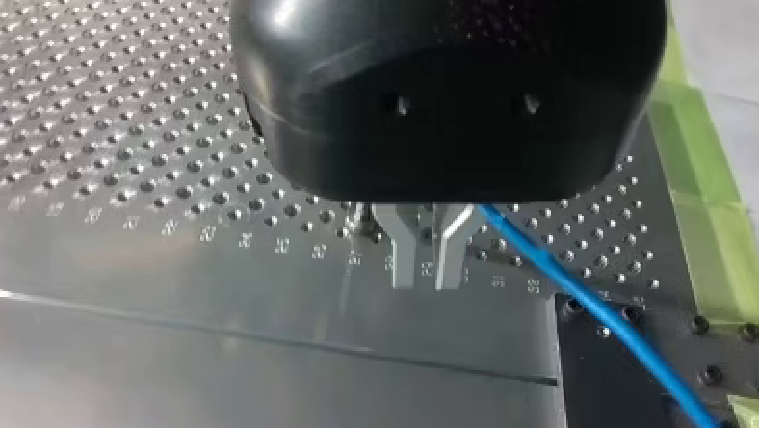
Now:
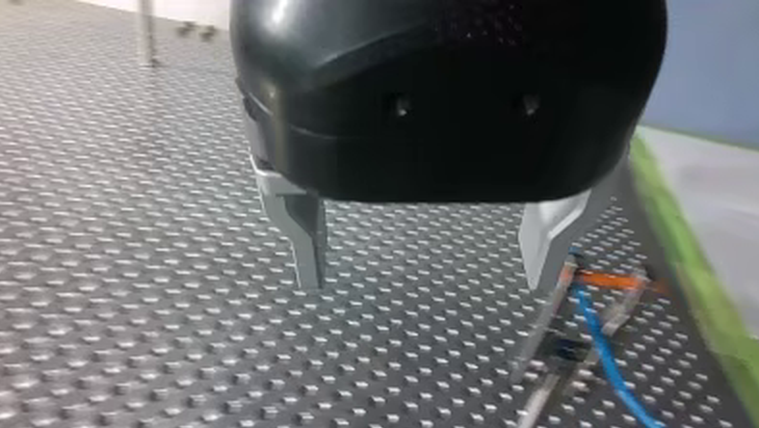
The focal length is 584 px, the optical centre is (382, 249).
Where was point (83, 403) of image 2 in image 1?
[5, 124]
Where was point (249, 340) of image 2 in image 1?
[165, 77]
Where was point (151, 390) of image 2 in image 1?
[68, 115]
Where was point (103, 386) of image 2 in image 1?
[23, 111]
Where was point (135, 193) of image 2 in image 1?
out of view
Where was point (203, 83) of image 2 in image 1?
out of view
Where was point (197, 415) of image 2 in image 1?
[110, 137]
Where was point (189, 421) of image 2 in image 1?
[103, 141]
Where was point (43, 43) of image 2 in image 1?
out of view
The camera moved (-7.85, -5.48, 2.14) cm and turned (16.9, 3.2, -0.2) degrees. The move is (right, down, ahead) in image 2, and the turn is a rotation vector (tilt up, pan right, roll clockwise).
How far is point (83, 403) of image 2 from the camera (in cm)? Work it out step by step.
Same point in image 1: (5, 124)
Lens distortion: small
With the camera's turn undone = (5, 124) rotated by (-16.9, -3.2, 0.2) degrees = (-35, 295)
Disparity in x = -35 - 83 = -118 px
Pixels from centre = -35 - 382 = -417 px
Depth = (focal length * move right - pixels from centre * move ahead) / disparity = (584 * (-7.85) - (-417) * 2.14) / (-118) = (-4584.4 - (-892.38)) / (-118) = -3692.02 / (-118) = 31.3 cm
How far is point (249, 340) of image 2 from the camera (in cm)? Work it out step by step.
Same point in image 1: (165, 77)
Lens distortion: small
With the camera's turn undone = (165, 77) rotated by (-16.9, -3.2, 0.2) degrees = (137, 251)
Disparity in x = 137 - 249 = -112 px
Pixels from centre = 137 - 382 = -245 px
Depth = (focal length * move right - pixels from centre * move ahead) / disparity = (584 * (-7.85) - (-245) * 2.14) / (-112) = (-4584.4 - (-524.3)) / (-112) = -4060.1 / (-112) = 36.3 cm
